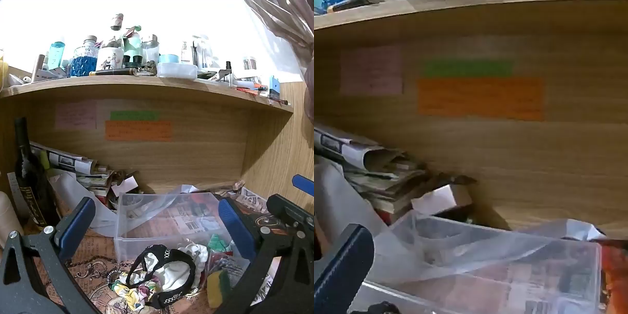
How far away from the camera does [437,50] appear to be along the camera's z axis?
19.24 inches

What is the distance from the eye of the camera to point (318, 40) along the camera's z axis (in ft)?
1.382

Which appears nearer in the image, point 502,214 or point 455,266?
point 455,266

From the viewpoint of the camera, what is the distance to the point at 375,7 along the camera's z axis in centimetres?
26.8

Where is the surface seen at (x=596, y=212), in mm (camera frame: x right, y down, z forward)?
(193, 88, 462)

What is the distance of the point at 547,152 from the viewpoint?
468 millimetres

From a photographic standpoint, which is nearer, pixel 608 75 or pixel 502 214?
pixel 608 75

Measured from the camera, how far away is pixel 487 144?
1.640 ft

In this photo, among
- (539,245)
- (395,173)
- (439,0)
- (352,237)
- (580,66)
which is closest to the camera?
(352,237)

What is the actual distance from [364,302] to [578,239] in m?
0.333

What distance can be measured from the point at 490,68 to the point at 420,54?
0.408ft

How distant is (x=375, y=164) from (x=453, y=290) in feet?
0.726

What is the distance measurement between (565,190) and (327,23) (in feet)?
1.307

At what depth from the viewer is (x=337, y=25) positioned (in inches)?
11.67

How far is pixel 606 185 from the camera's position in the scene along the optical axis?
0.447 m

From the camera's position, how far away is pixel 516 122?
0.473 metres

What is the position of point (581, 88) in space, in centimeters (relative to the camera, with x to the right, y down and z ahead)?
(15.5, -9.7, 42.5)

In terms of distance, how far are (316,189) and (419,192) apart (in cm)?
15.7

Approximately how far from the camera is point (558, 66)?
428mm

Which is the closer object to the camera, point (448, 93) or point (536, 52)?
point (536, 52)

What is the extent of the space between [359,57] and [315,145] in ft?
0.618

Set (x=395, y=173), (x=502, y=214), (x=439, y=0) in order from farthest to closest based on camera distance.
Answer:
(x=502, y=214) > (x=395, y=173) > (x=439, y=0)

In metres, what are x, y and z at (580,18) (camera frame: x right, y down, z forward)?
(0.110, -0.143, 0.291)
